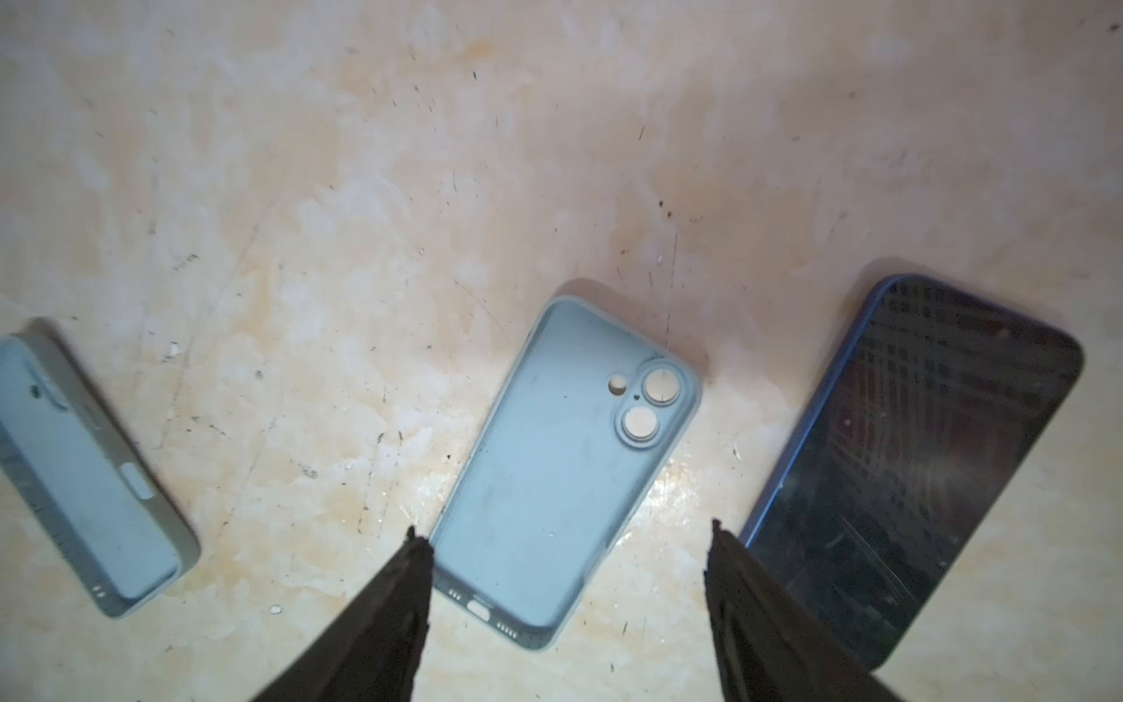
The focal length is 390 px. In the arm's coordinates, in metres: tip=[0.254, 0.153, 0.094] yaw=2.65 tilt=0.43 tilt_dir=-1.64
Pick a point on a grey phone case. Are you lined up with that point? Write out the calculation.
Grey phone case: pixel (123, 537)
Going straight down, the gripper lands at: (599, 447)
Error right in the picture ~ -0.274 m
Error up in the picture ~ -0.065 m
Picture right, in the arm's axes = (cos(yaw), sin(yaw)) = (cos(2.65), sin(2.65)) = (-0.882, 0.472)
Picture up, in the arm's axes = (-sin(yaw), cos(yaw)) = (-0.472, -0.882)
Move = error right * picture right + error up * picture up = -0.274 * (-0.882, 0.472) + (-0.065) * (-0.472, -0.882) = (0.272, -0.072) m
New position = tip + move = (0.254, 0.153) + (0.272, -0.072) = (0.526, 0.081) m
Distance to move = sqrt(0.272**2 + (-0.072)**2) = 0.281 m
Lined up (within 0.02 m)? 0.281 >= 0.02, so no
